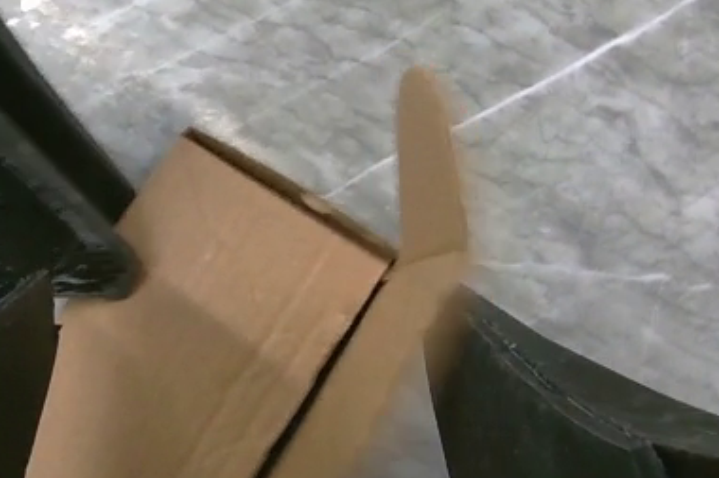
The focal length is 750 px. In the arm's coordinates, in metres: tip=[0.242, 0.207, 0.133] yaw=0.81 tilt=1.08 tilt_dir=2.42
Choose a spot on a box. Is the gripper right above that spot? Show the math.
Box: at (216, 401)
Going straight down, the gripper lands at: (246, 300)
Gap right in the picture ≈ -0.006 m
Gap up in the picture ≈ -0.022 m
Picture right, in the arm's axes = (cos(yaw), sin(yaw)) = (cos(0.81), sin(0.81)) = (0.689, 0.724)
Picture up, in the arm's axes = (-sin(yaw), cos(yaw)) = (-0.724, 0.689)
Move = gap right × picture right + gap up × picture up = -0.006 × (0.689, 0.724) + (-0.022) × (-0.724, 0.689) = (0.012, -0.020) m
Goal = tip + move = (0.242, 0.207) + (0.012, -0.020) = (0.254, 0.187) m
Length of the move = √(0.012² + (-0.020)²) = 0.023 m
Lined up (within 0.02 m)? 0.023 ≥ 0.02, so no
